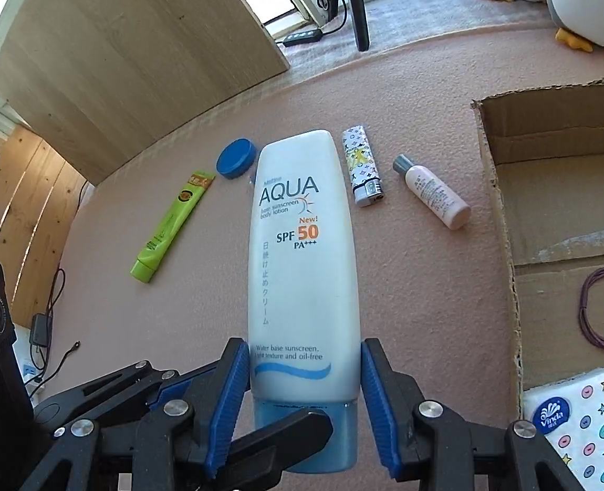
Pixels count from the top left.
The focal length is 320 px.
the spot at pixel 566,319 vs the spot at pixel 361,244 nearer ... The spot at pixel 566,319.
distance camera to the spot at pixel 385,394 ... 8.0 cm.
the spot at pixel 151,390 depth estimate ... 12.1 cm.
the spot at pixel 151,390 → the spot at pixel 561,310 length ... 22.3 cm.
the spot at pixel 409,467 compared to the spot at pixel 375,381, nearer ... The spot at pixel 409,467.
